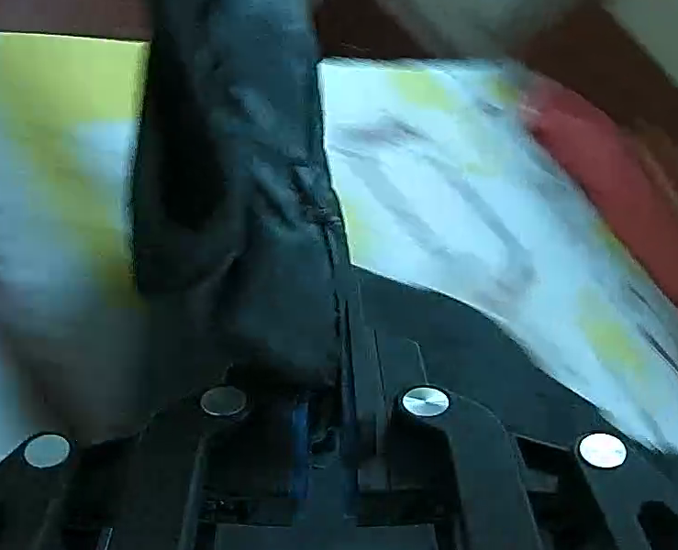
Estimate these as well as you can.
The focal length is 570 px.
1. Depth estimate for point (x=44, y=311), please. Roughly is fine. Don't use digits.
Nineteen centimetres
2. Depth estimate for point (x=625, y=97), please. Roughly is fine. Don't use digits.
One hundred forty-seven centimetres
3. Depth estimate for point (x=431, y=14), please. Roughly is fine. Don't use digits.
One hundred sixty-four centimetres
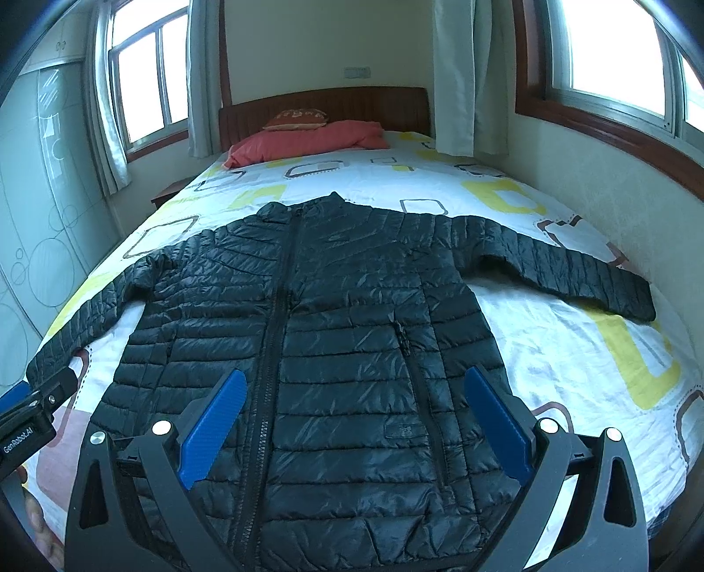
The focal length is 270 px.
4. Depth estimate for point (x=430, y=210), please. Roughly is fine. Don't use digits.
Fifty-nine centimetres
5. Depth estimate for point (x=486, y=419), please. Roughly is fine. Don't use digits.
Nine centimetres
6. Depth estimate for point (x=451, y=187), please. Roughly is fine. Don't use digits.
Seventy-one centimetres
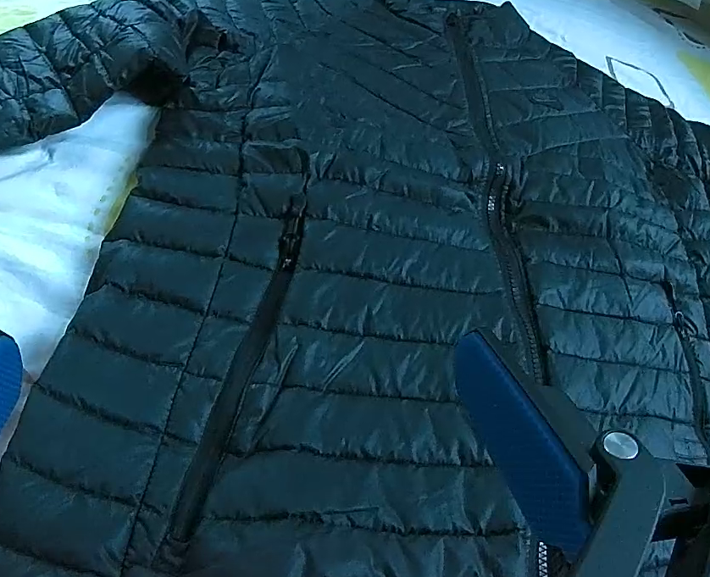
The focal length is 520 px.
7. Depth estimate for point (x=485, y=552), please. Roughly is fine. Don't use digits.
Twenty-one centimetres
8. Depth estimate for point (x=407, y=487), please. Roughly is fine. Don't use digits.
Twenty-two centimetres
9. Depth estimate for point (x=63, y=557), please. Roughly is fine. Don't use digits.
Seventeen centimetres
